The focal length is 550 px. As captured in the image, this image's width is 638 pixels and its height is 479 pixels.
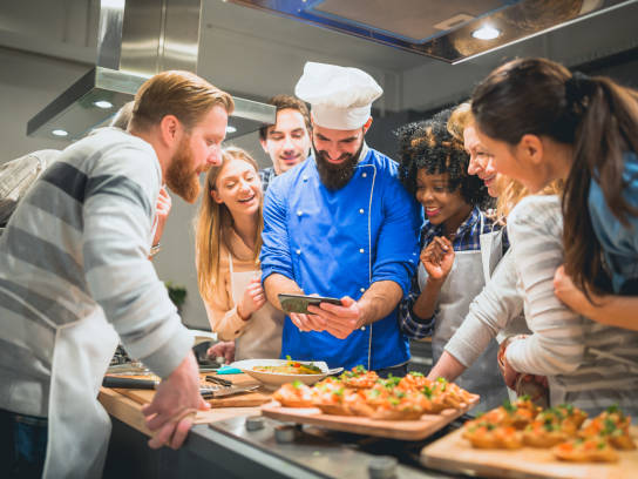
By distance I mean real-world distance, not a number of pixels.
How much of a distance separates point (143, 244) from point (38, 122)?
197cm

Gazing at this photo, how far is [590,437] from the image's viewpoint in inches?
34.1

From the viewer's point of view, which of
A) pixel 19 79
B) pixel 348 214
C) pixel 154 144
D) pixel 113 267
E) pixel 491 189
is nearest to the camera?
pixel 113 267

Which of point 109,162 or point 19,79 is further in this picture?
point 19,79

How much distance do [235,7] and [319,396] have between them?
497 centimetres

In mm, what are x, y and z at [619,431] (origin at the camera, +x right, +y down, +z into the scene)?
(483, 308, 897)

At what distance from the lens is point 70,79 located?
5.02 meters

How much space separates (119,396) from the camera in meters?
1.43

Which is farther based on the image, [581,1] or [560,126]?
[581,1]

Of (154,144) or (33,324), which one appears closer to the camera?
(33,324)

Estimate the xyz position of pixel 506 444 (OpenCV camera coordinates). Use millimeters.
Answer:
(290, 318, 861)

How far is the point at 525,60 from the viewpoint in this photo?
1.11 metres

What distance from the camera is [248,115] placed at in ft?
7.44

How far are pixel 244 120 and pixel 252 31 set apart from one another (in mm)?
4028

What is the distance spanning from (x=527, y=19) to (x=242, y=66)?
16.1 feet

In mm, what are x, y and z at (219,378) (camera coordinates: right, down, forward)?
(-304, 426, 1673)

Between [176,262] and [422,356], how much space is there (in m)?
3.13

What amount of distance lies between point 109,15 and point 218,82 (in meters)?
3.86

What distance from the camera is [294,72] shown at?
6491 mm

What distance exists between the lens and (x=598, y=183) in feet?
3.22

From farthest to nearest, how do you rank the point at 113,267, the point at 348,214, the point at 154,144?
the point at 348,214 → the point at 154,144 → the point at 113,267

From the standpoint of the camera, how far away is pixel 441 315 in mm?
2095

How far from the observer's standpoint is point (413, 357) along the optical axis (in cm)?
391
